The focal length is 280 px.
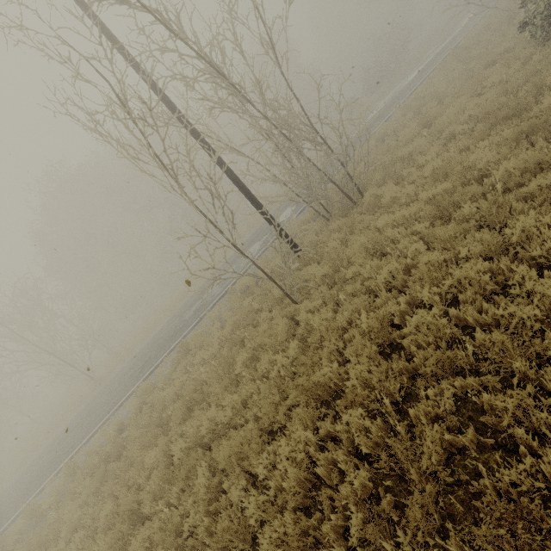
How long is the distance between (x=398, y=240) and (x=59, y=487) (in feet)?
50.6

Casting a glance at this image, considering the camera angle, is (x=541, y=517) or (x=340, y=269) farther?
(x=340, y=269)

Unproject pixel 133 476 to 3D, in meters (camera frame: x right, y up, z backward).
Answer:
(-3.79, -5.34, -7.32)

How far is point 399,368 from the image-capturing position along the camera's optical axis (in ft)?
14.4

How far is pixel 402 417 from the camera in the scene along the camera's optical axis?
4047 mm

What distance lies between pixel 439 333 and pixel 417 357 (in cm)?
54

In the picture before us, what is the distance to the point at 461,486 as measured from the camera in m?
3.06

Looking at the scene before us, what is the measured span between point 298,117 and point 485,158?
5942 millimetres

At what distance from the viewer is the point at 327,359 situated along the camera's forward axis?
5410mm

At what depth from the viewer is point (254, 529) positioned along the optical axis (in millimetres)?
4227

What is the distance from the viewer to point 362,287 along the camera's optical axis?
663cm

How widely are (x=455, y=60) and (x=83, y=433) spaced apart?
2915 centimetres

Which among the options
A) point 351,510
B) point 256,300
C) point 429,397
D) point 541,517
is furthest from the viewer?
point 256,300

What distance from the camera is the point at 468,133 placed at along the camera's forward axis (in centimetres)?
862

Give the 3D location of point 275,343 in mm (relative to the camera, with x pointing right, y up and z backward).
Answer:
(-11, -1764, -7191)

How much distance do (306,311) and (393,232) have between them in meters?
2.99

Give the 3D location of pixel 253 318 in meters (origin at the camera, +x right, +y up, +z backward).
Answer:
(-0.77, -1.50, -9.72)

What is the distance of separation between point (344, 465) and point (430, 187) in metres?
7.37

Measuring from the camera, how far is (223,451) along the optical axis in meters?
5.22

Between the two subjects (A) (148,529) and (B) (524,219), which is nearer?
(B) (524,219)

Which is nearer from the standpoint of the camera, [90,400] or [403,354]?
[403,354]

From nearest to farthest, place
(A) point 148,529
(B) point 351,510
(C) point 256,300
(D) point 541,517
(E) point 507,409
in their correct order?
(D) point 541,517 < (E) point 507,409 < (B) point 351,510 < (A) point 148,529 < (C) point 256,300

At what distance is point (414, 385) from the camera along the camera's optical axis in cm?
427
